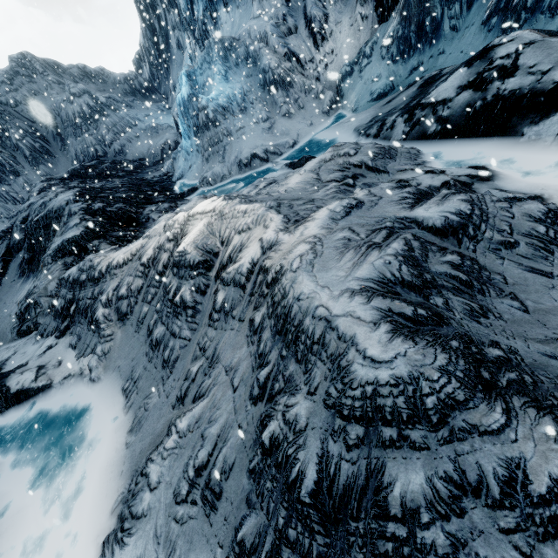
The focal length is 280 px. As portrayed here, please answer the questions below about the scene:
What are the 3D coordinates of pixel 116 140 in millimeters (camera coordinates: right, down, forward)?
(-13569, -11531, 23281)

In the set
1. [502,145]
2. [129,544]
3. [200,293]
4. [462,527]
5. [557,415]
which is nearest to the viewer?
[462,527]

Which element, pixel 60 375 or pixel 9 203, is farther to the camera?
pixel 9 203

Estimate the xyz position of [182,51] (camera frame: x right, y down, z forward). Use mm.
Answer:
(-9636, -22805, 27906)

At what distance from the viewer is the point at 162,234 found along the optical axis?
6648mm

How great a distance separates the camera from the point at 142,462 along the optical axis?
3736 millimetres

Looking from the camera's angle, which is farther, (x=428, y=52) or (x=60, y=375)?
(x=428, y=52)

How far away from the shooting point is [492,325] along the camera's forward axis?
2.44 metres

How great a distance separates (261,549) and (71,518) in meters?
3.60

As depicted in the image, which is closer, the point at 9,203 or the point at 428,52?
the point at 428,52

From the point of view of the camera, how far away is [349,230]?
3.49 meters

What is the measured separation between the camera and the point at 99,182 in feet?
54.5

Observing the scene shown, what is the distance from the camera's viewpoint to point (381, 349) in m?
2.04

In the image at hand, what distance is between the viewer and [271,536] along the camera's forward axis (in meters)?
2.21

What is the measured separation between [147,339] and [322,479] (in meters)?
4.37

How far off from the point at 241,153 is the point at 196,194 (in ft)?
9.20

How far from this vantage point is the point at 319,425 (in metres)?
2.17

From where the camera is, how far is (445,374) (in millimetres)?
1841

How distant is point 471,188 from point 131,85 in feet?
122

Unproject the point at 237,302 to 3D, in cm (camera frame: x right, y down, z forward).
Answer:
(-59, 33, 397)

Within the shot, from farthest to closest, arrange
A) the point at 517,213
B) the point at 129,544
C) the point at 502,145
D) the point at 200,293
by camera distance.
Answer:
the point at 502,145
the point at 200,293
the point at 517,213
the point at 129,544

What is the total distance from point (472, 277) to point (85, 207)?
39.7 feet

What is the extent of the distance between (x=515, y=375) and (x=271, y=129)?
13.0m
